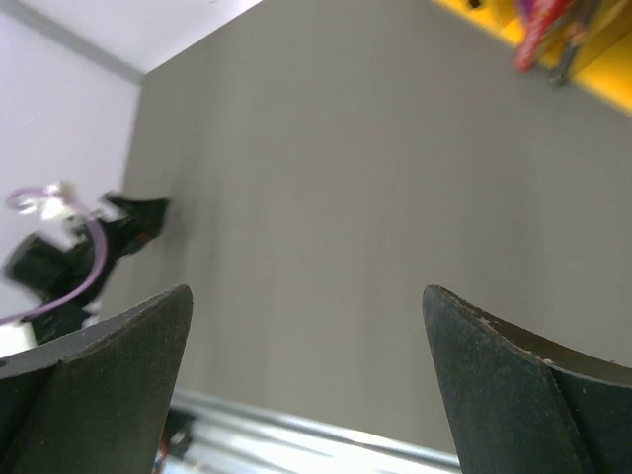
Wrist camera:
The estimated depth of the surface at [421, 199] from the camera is 17.0 inches.
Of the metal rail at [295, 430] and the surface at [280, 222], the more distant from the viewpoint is the surface at [280, 222].
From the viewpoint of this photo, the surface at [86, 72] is 35.2 inches away.
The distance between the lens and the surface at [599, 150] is 13.3 inches.
